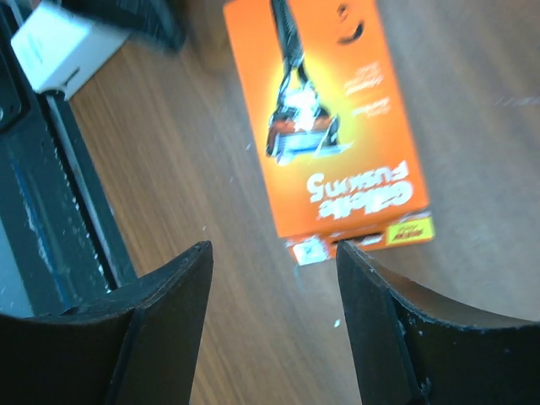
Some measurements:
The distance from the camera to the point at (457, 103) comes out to twenty-one centimetres.
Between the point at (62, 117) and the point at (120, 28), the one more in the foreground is the point at (120, 28).
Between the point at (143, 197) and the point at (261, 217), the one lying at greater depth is the point at (143, 197).
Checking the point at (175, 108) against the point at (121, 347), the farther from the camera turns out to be the point at (175, 108).
